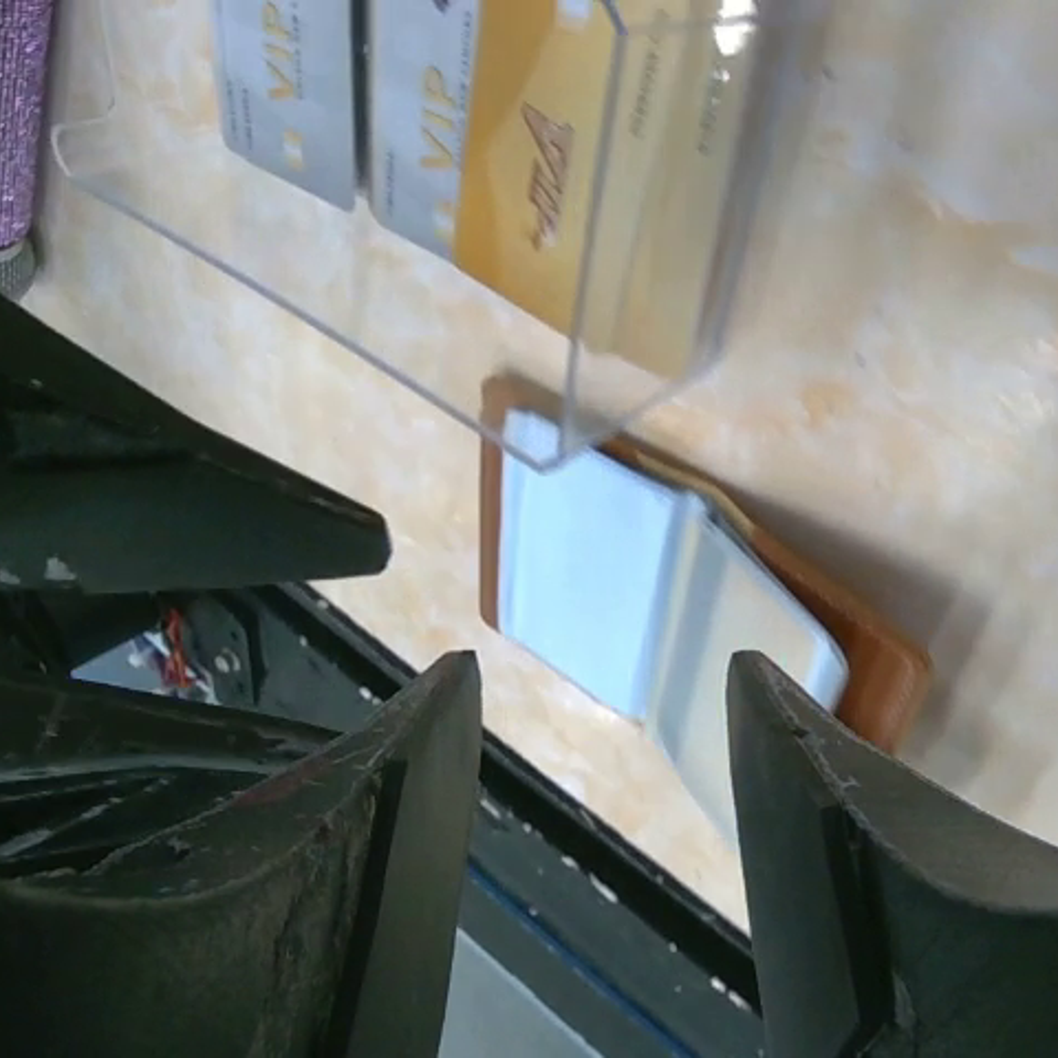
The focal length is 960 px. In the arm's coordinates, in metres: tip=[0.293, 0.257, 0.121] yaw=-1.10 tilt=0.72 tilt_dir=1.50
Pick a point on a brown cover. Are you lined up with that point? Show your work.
Brown cover: at (891, 666)
Going straight down, the gripper lands at: (885, 443)
Offset right in the picture ≈ 0.017 m
Offset up in the picture ≈ -0.046 m
Picture right, in the arm's axes = (cos(yaw), sin(yaw)) = (cos(-1.10), sin(-1.10)) = (0.454, -0.891)
Picture up, in the arm's axes = (-sin(yaw), cos(yaw)) = (0.891, 0.454)
Move = offset right × picture right + offset up × picture up = 0.017 × (0.454, -0.891) + (-0.046) × (0.891, 0.454) = (-0.033, -0.036) m
New position = tip + move = (0.293, 0.257) + (-0.033, -0.036) = (0.260, 0.221) m
Length of the move = √((-0.033)² + (-0.036)²) = 0.049 m
Lined up (within 0.02 m)? 0.049 ≥ 0.02, so no
